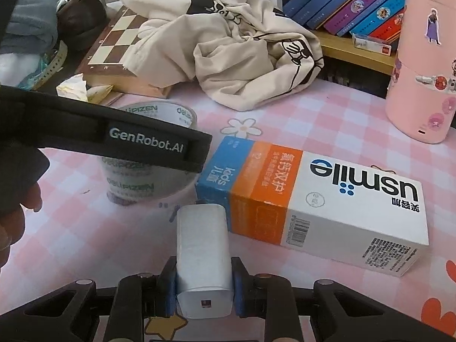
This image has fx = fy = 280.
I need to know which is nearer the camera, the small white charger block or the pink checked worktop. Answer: It's the small white charger block.
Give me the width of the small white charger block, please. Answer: Around 2.4 cm, I'd say.
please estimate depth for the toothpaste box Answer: 14.7 cm, roughly.
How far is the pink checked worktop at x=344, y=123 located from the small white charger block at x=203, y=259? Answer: Around 22.5 cm, point to point.
